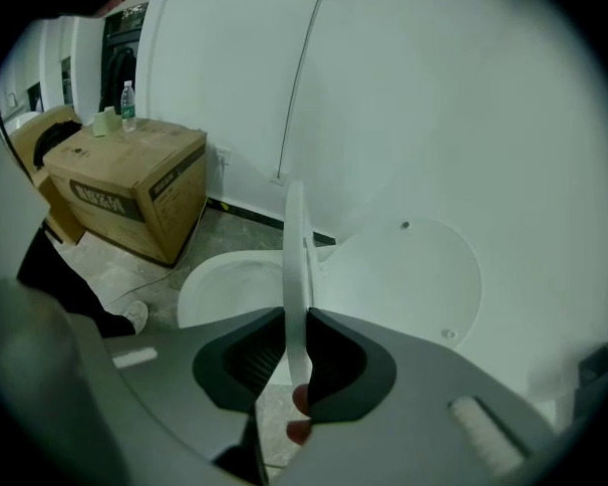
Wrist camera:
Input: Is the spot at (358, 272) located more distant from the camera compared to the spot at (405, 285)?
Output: yes
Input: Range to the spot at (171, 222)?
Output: 0.499 meters
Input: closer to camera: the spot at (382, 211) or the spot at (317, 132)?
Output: the spot at (317, 132)
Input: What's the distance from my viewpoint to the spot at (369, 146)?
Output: 0.635 meters
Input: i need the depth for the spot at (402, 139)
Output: 0.580 meters
